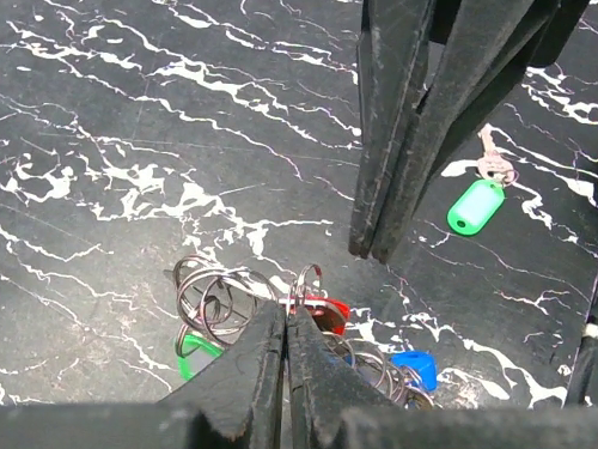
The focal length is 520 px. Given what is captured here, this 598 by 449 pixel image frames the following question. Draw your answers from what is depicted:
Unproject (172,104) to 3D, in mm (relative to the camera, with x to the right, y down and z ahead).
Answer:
(-89, -84, 367)

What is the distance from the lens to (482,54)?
11.4 centimetres

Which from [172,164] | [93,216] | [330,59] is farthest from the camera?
[330,59]

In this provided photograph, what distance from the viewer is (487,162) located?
356mm

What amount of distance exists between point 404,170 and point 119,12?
37.5 centimetres

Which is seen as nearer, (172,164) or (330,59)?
(172,164)

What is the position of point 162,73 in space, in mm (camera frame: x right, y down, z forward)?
(-101, -110, 384)

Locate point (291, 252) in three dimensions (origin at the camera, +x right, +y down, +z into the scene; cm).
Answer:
(-0.5, 1.6, 30.6)

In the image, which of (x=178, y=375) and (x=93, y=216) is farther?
(x=93, y=216)

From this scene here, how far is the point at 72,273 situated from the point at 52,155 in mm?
92

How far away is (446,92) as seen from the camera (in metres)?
0.12

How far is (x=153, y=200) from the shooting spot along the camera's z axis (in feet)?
1.05

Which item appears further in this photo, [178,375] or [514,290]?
[514,290]

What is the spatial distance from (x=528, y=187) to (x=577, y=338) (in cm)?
10.7

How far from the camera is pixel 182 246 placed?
303 millimetres

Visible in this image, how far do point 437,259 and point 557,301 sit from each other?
0.07 metres

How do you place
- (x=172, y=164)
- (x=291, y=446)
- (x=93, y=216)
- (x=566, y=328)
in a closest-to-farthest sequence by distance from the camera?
(x=291, y=446) < (x=566, y=328) < (x=93, y=216) < (x=172, y=164)

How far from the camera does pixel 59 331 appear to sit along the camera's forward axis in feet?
0.88

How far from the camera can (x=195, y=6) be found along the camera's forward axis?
431 mm

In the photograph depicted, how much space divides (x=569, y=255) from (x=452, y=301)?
3.39 inches

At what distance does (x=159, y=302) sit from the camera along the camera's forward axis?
28.2 cm

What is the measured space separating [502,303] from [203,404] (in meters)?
0.26

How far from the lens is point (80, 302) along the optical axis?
278mm
